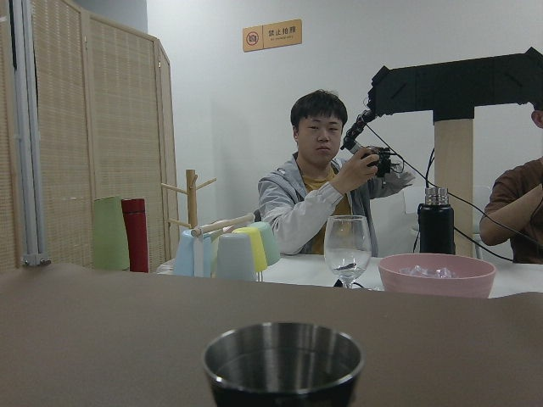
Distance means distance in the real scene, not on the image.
What's the straight distance from pixel (484,379) over to pixel (53,275)?
around 2.2 ft

From where the camera stands, is pixel (75,58) or pixel (246,126) closer?
pixel (75,58)

distance from camera to pixel (287,76)?
around 8.3 ft

Is the camera more than 5 ft away from pixel (481,34)? Write 1 for yes and 0 for no.
1

